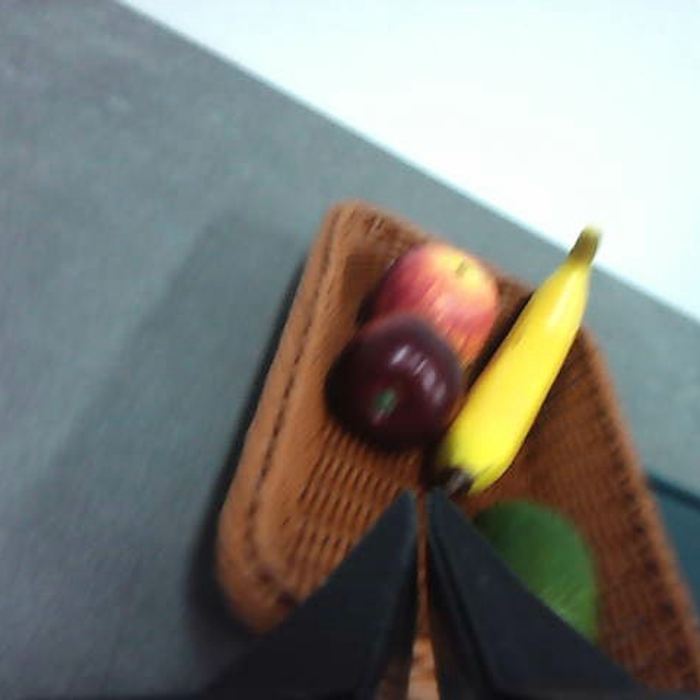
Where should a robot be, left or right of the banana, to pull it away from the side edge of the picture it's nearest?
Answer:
left
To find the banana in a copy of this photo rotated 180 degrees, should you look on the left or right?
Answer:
left
